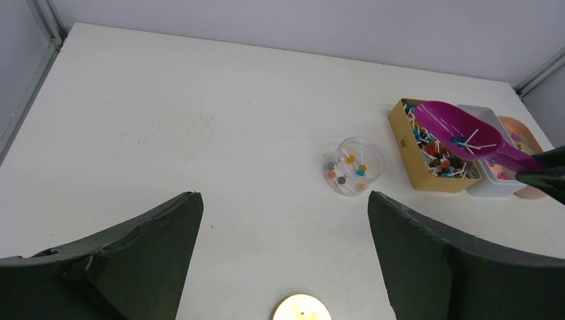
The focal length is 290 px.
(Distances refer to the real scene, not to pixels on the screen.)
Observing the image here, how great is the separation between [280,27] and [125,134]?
15.43 inches

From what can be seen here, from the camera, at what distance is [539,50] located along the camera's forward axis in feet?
2.44

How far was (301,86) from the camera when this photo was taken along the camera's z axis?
24.60 inches

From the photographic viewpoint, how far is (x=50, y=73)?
0.50 meters

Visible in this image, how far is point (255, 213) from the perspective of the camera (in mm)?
444

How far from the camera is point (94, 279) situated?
0.223 feet

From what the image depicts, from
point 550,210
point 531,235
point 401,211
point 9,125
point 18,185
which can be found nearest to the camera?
point 401,211

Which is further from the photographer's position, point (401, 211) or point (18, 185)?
point (18, 185)

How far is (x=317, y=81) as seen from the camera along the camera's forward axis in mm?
645

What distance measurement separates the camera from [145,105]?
509 millimetres

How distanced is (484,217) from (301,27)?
0.54m

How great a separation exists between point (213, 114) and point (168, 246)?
17.63 inches

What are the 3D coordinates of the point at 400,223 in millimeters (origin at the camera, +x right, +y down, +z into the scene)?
(42, 22, 106)

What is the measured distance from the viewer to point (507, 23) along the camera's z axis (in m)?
0.67

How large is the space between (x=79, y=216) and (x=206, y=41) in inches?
17.28

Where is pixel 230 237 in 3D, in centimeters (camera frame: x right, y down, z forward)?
(-8.1, 10.7, 41.6)

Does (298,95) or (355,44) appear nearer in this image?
(298,95)
